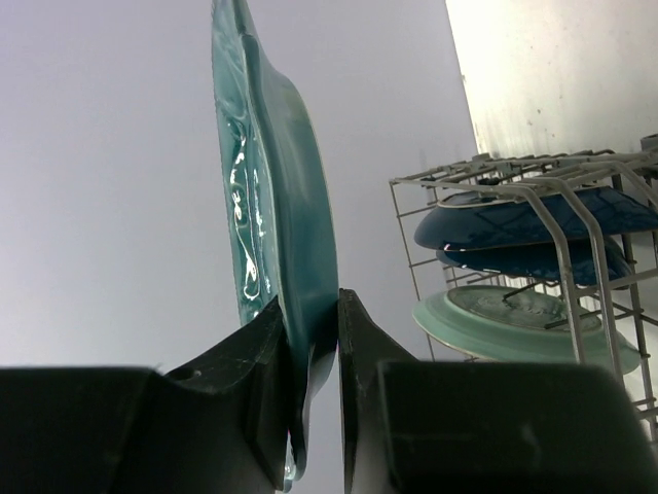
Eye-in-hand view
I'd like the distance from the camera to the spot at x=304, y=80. Approx. 64.8 cm.
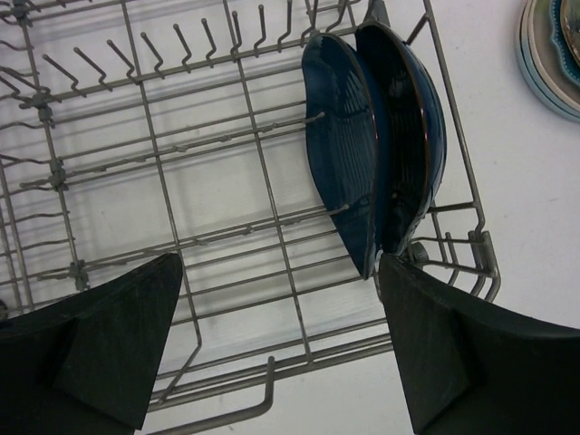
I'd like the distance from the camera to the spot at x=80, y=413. Approx. 8.1 cm.
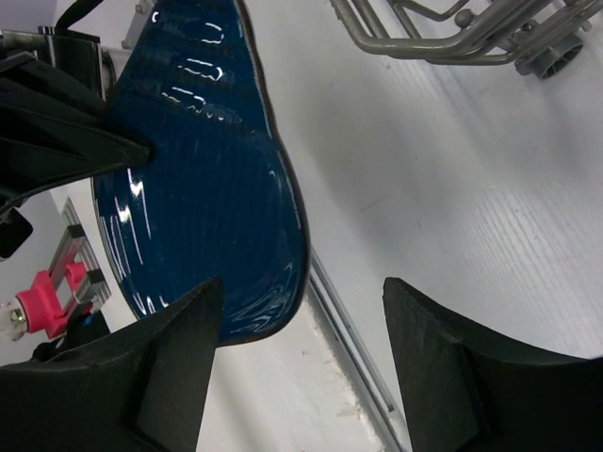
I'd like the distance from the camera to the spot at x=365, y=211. Approx. 33.6 cm.
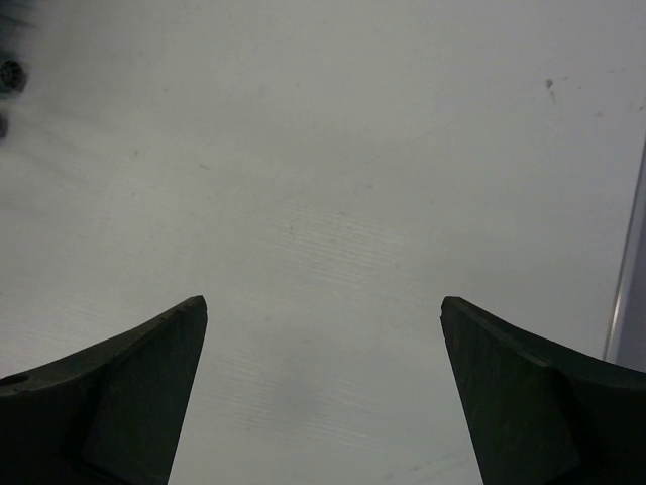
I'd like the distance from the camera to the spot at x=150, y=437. Approx. 10.2 cm.
